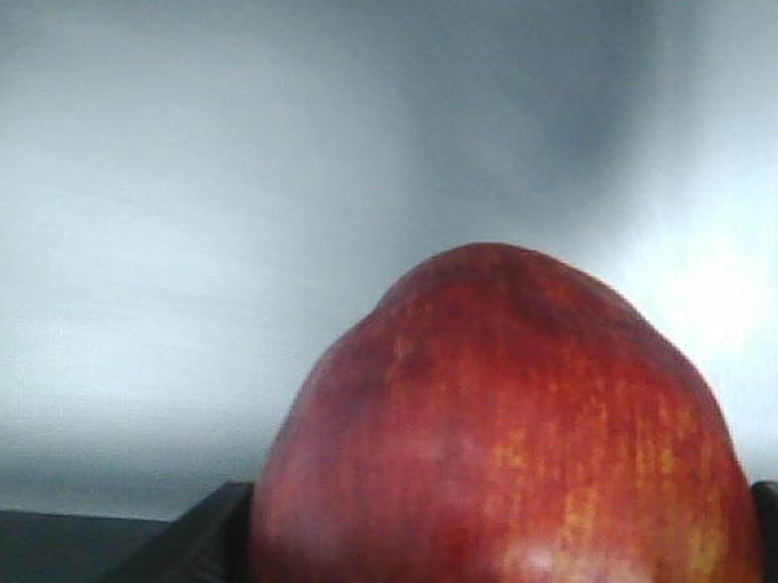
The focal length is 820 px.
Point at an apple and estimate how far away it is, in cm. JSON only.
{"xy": [507, 536], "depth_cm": 8.4}
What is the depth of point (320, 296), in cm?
21.3
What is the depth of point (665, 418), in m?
0.100
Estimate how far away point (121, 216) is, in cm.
19.1
